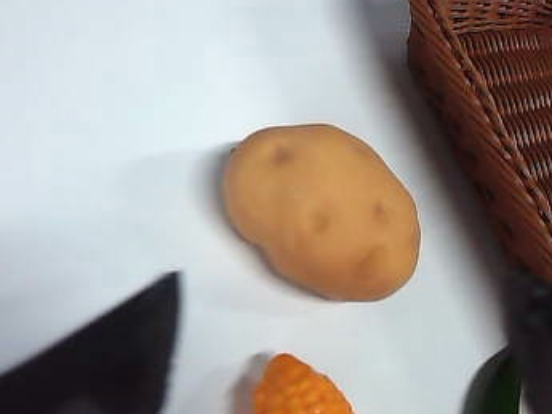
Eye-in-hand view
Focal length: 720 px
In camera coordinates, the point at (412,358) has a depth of 34.3 centimeters.
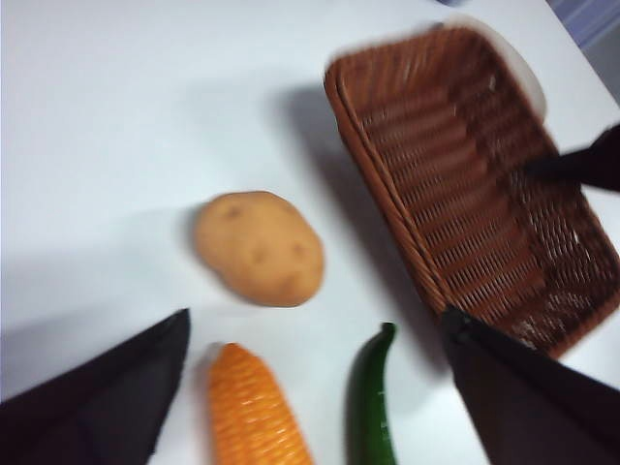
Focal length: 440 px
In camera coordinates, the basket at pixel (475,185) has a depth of 41.9 centimeters.
